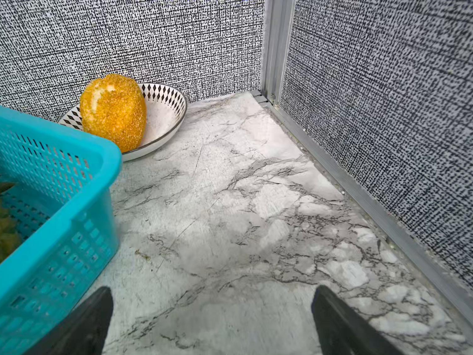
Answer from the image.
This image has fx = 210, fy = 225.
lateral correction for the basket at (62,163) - Left.
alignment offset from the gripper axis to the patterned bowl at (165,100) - Left 89 mm, then up 41 mm.
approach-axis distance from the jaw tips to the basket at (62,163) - 118 mm.
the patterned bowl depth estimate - 378 mm.
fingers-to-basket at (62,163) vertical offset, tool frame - Up 14 mm.
